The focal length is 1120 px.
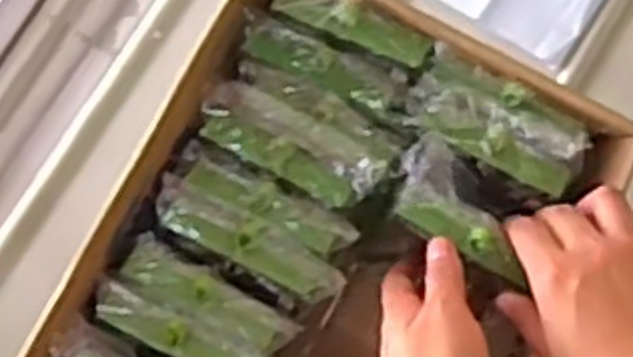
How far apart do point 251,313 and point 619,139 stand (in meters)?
0.22

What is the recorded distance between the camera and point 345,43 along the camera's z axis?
61.9 cm

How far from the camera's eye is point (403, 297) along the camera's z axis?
0.57 m

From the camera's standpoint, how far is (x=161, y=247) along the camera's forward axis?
0.62 m

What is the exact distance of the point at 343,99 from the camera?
62.2 centimetres

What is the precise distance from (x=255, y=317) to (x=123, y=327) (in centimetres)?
6.9

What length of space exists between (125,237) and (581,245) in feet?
0.83

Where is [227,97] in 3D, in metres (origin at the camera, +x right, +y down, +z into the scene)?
(-0.049, -0.045, 0.627)

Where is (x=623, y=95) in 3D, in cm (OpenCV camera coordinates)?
(25.6, -6.9, 91.3)

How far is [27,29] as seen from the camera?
2.731 ft

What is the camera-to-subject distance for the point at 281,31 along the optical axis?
24.44 inches

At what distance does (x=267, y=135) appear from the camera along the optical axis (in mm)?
625

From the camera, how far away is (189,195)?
625 mm

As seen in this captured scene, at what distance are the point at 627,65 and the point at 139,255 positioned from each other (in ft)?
1.59

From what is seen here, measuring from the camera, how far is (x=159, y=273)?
623 mm

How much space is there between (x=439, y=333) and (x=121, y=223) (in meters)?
0.20

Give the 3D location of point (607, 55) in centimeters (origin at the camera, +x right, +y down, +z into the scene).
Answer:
(24.7, -10.4, 93.0)

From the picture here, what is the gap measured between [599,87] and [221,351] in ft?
1.50
